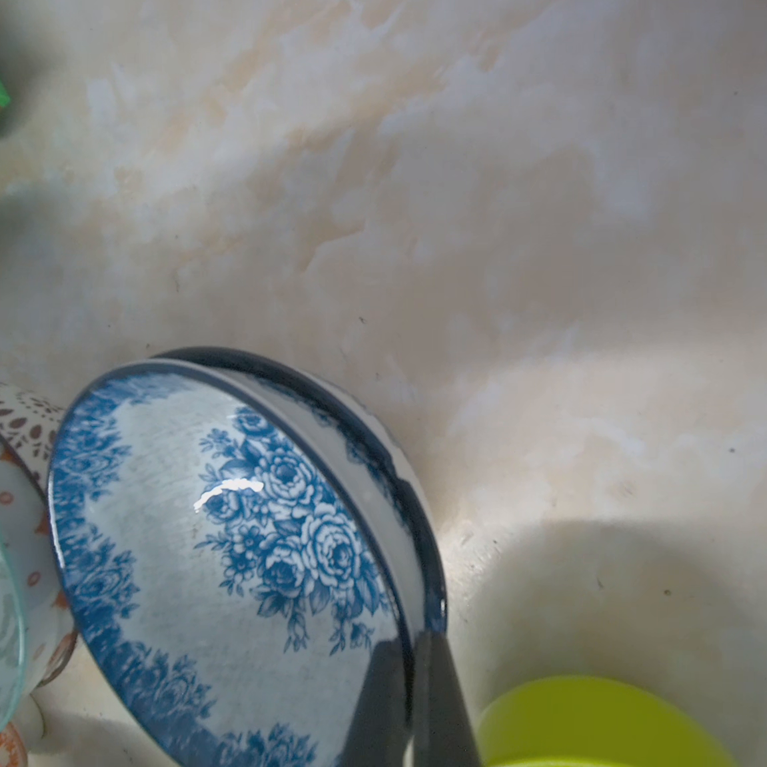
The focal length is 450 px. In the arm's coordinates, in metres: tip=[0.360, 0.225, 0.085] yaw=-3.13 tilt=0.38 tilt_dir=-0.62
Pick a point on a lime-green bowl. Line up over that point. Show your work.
Lime-green bowl: pixel (568, 721)
Going straight down, the gripper lands at: (460, 489)
Error right in the image ≈ 0.039 m
Error up in the image ≈ -0.048 m
Image right, in the arm's axes = (cos(yaw), sin(yaw)) = (cos(-3.13), sin(-3.13)) = (-1.000, -0.012)
Image up, in the arm's axes = (-sin(yaw), cos(yaw)) = (0.012, -1.000)
Move = error right · image right + error up · image up = 0.039 · (-1.000, -0.012) + (-0.048) · (0.012, -1.000) = (-0.040, 0.048) m
New position = tip + move = (0.360, 0.225) + (-0.040, 0.048) = (0.320, 0.273) m
Length of the move = √((-0.040)² + 0.048²) = 0.062 m
Lined up before the move (within 0.02 m)? 0.062 ≥ 0.02, so no
